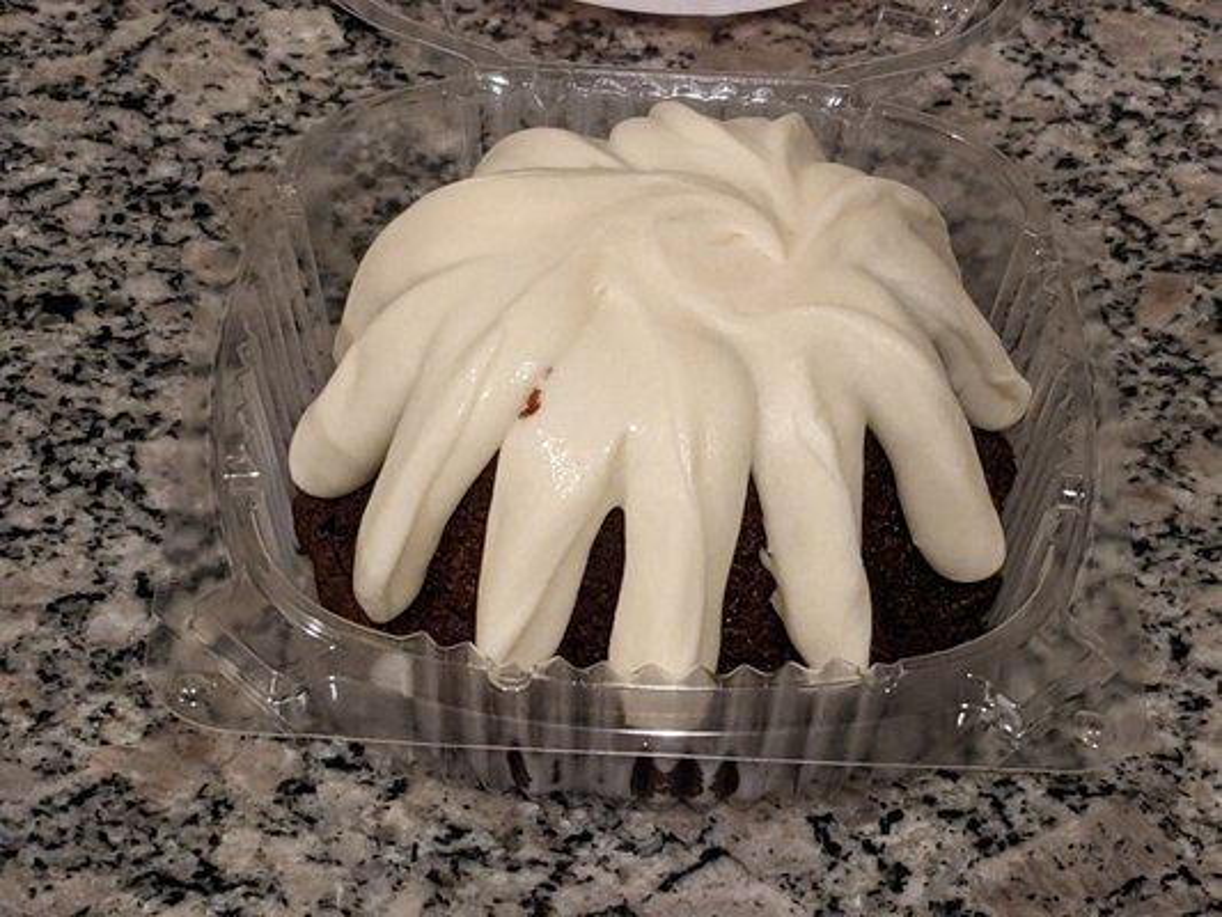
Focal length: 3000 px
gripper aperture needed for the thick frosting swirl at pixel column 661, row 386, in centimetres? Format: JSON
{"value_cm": 10}

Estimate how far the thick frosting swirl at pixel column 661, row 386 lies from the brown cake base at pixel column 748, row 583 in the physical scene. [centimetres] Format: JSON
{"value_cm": 3}

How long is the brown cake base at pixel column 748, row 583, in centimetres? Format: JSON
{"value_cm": 10}

